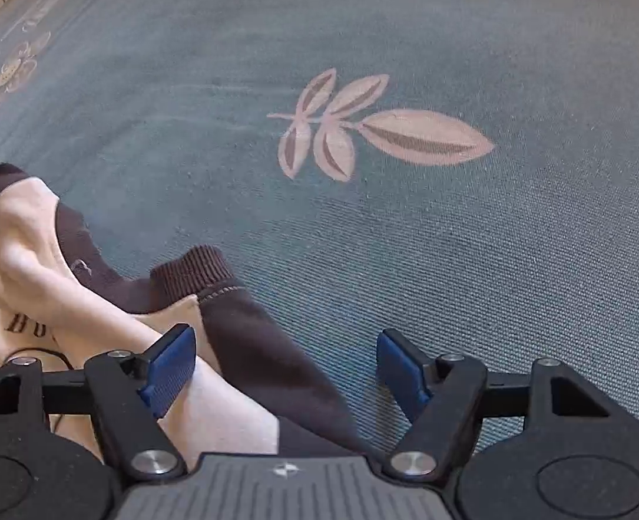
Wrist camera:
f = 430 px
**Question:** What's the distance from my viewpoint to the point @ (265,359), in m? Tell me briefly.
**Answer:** Depth: 0.159 m.

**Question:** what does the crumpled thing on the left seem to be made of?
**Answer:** it looks like soft knit fabric.

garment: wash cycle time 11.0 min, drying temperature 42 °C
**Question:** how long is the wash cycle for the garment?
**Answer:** it's 11.0 min.

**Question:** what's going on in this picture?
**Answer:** a black gripper with blue pads is held over a crumpled cream and dark garment lying on a blue-green cloth with a pale leaf pattern.

